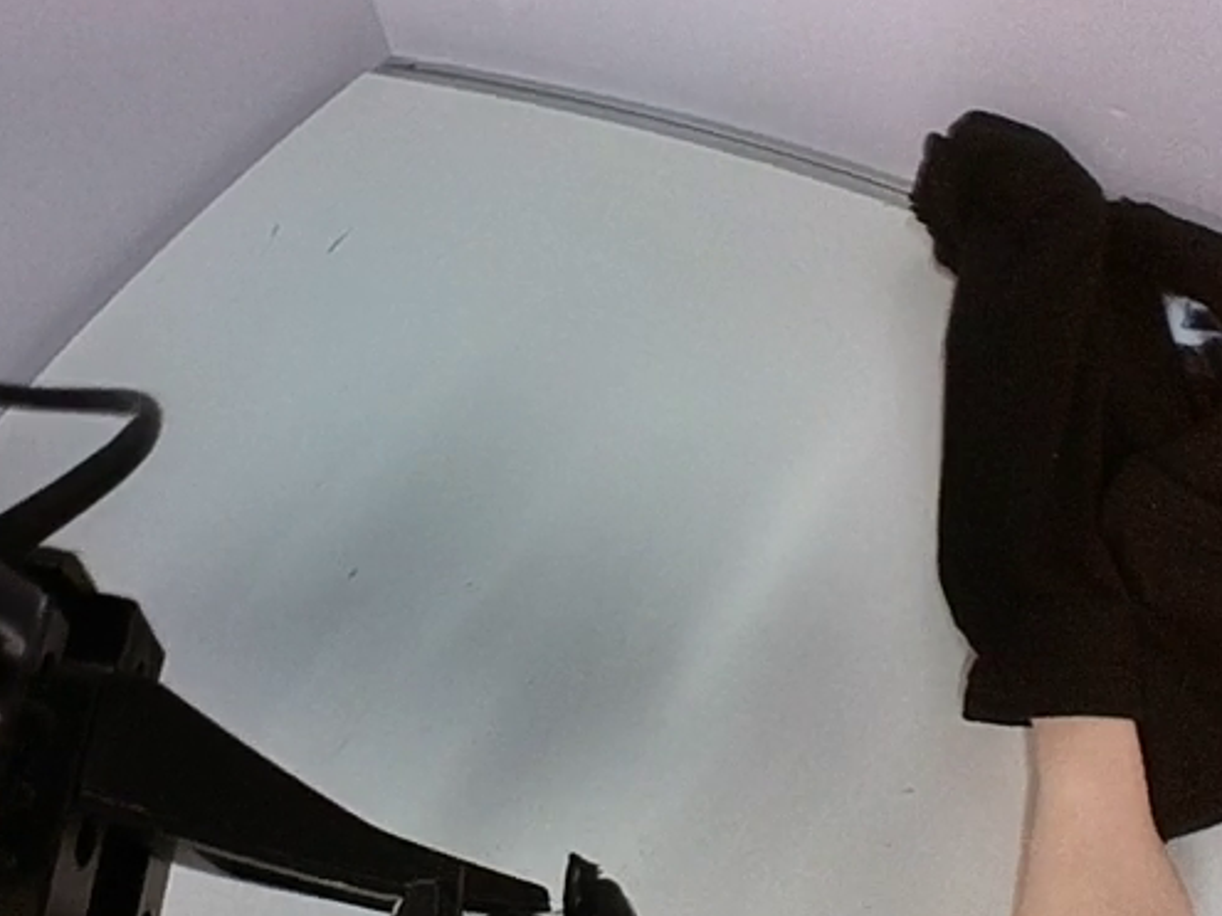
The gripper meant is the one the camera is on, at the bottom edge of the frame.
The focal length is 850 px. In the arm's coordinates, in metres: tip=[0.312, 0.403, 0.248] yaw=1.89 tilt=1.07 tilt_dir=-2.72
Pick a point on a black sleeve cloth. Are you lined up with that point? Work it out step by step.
Black sleeve cloth: at (1131, 561)
Where the gripper would land if lowered straight down: (536, 901)
Offset right in the image ≈ 0.219 m
Offset up in the image ≈ 0.121 m
Image right, in the arm's axes = (cos(yaw), sin(yaw)) = (cos(1.89), sin(1.89)) = (-0.314, 0.949)
Image up, in the arm's axes = (-sin(yaw), cos(yaw)) = (-0.949, -0.314)
Move = offset right · image right + offset up · image up = 0.219 · (-0.314, 0.949) + 0.121 · (-0.949, -0.314) = (-0.184, 0.170) m
Target = tip + move = (0.312, 0.403) + (-0.184, 0.170) = (0.128, 0.573) m
Length of the move = √((-0.184)² + 0.170²) = 0.251 m
Lined up (within 0.02 m)? 0.251 ≥ 0.02, so no
